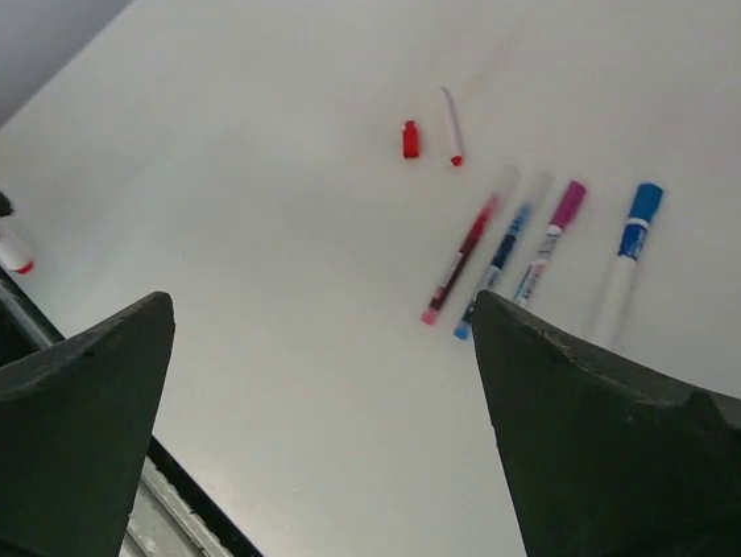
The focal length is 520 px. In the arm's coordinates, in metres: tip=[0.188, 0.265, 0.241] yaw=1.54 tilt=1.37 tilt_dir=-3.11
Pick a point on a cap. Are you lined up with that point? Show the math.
Cap: pixel (648, 197)
Going straight down, the gripper lands at: (414, 412)
Offset right in the picture ≈ 0.179 m
Offset up in the picture ≈ 0.139 m
Picture right, in the arm's axes = (cos(yaw), sin(yaw)) = (cos(1.54), sin(1.54)) = (0.031, 1.000)
Picture up, in the arm's axes = (-sin(yaw), cos(yaw)) = (-1.000, 0.031)
Move = offset right · picture right + offset up · picture up = 0.179 · (0.031, 1.000) + 0.139 · (-1.000, 0.031) = (-0.133, 0.183) m
Goal = tip + move = (0.188, 0.265) + (-0.133, 0.183) = (0.055, 0.448) m
Length of the move = √((-0.133)² + 0.183²) = 0.226 m
Lined up (within 0.02 m)? 0.226 ≥ 0.02, so no
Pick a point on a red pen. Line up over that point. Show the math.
Red pen: pixel (506, 181)
Going straight down, the gripper lands at: (414, 412)
Offset right in the picture ≈ 0.087 m
Offset up in the picture ≈ 0.174 m
Picture right, in the arm's axes = (cos(yaw), sin(yaw)) = (cos(1.54), sin(1.54)) = (0.031, 1.000)
Picture up, in the arm's axes = (-sin(yaw), cos(yaw)) = (-1.000, 0.031)
Move = offset right · picture right + offset up · picture up = 0.087 · (0.031, 1.000) + 0.174 · (-1.000, 0.031) = (-0.171, 0.092) m
Goal = tip + move = (0.188, 0.265) + (-0.171, 0.092) = (0.017, 0.357) m
Length of the move = √((-0.171)² + 0.092²) = 0.194 m
Lined up already (within 0.02 m)? 0.194 ≥ 0.02, so no
